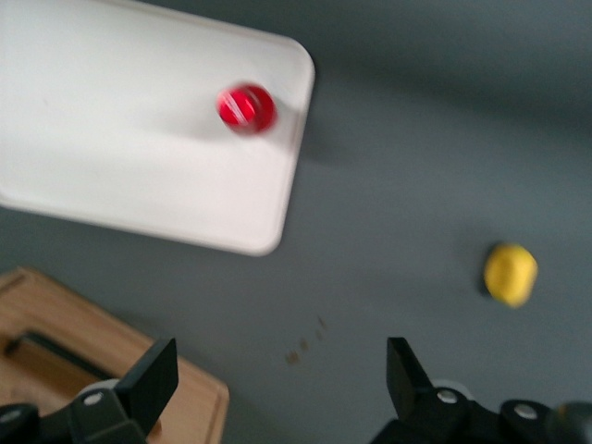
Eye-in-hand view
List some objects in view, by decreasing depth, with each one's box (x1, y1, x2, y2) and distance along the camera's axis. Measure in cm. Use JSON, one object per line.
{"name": "yellow lemon", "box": [484, 244, 537, 308], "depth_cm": 46.6}
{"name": "wooden cutting board", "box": [0, 268, 229, 444], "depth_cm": 43.7}
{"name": "white tray", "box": [0, 0, 314, 255], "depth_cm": 43.0}

